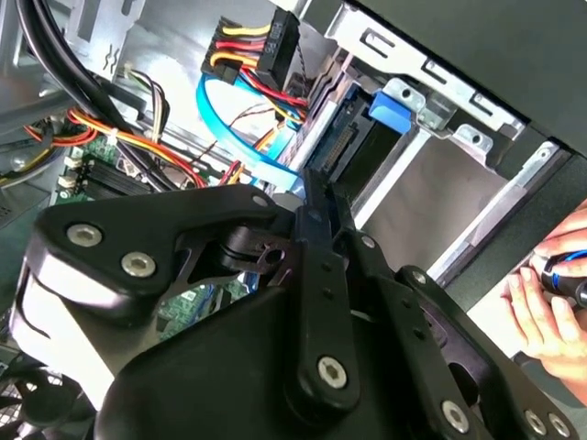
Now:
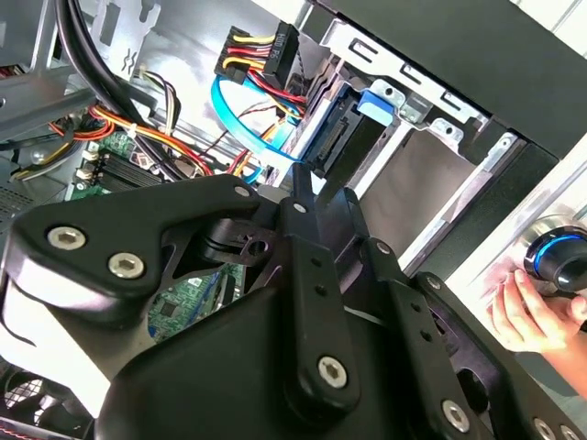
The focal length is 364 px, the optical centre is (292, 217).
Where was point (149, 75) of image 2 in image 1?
[134, 74]
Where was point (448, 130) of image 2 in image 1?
[475, 139]
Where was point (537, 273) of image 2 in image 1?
[556, 288]
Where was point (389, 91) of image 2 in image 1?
[406, 92]
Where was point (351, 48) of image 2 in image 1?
[363, 40]
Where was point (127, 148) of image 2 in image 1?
[113, 154]
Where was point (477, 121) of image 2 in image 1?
[511, 128]
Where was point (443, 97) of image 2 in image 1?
[472, 100]
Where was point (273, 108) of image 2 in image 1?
[272, 111]
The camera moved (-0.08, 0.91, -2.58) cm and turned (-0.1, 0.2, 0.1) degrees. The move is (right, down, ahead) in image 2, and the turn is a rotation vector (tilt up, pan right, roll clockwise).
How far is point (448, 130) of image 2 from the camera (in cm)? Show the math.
In image 1: (475, 139)
Lens distortion: small
With the camera's turn undone = (475, 139) rotated by (0.1, -0.2, -0.1) degrees = (473, 138)
Shift in x = 473 - 448 = 25 px
Pixels from centre = 473 - 292 = 181 px
Depth = (focal length × move right - pixels from centre × move ahead) / shift = (364 × (-0.08) - 181 × (-2.58)) / 25 = (-29.12 - (-466.98)) / 25 = 437.86 / 25 = 17.5 cm
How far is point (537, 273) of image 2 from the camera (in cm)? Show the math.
In image 1: (556, 288)
Lens distortion: small
With the camera's turn undone = (556, 288) rotated by (0.1, -0.2, -0.1) degrees = (554, 287)
Shift in x = 554 - 537 = 17 px
Pixels from centre = 554 - 292 = 262 px
Depth = (focal length × move right - pixels from centre × move ahead) / shift = (364 × (-0.08) - 262 × (-2.58)) / 17 = (-29.12 - (-675.96)) / 17 = 646.84 / 17 = 38.0 cm
